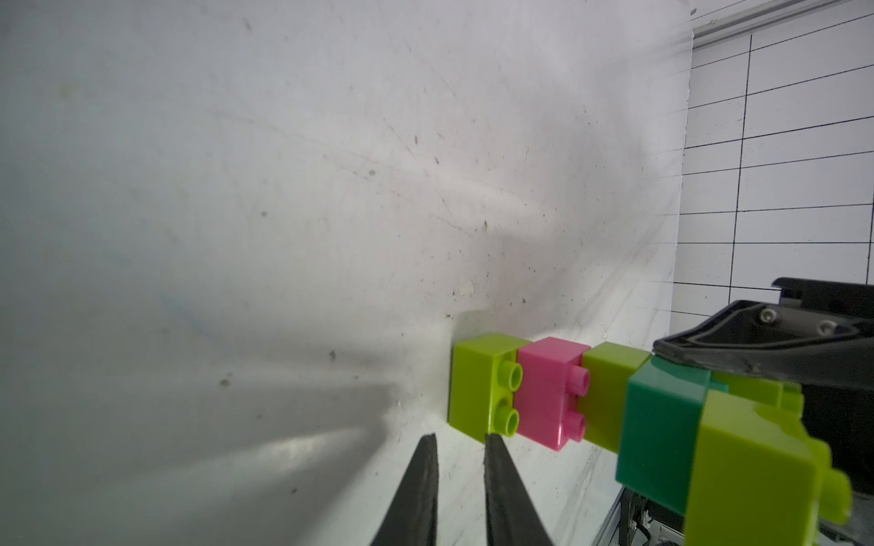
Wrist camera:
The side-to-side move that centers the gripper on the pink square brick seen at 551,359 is 1.5 in to the right.
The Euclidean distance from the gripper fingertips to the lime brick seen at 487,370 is 1.0 in.
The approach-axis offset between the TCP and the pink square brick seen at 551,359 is 0.9 in.
